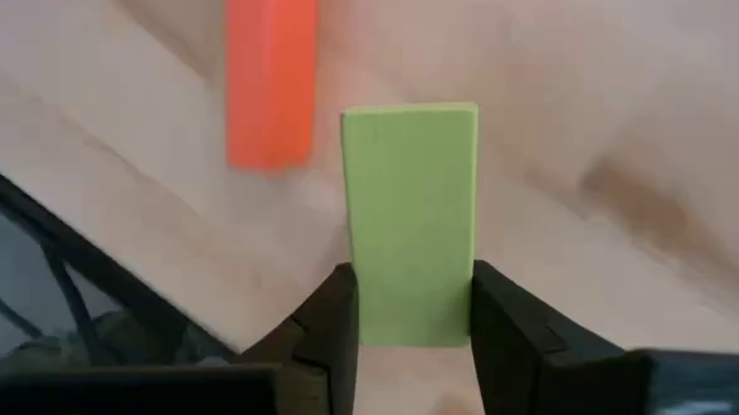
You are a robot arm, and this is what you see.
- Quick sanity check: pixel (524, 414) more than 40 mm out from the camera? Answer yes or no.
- yes
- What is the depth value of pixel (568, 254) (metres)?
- 0.131 m
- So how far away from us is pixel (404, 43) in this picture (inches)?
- 5.1 in
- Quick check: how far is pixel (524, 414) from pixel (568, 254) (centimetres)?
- 7.4 cm
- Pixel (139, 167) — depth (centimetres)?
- 17.7 cm
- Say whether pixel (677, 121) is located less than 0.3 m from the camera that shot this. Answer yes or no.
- yes
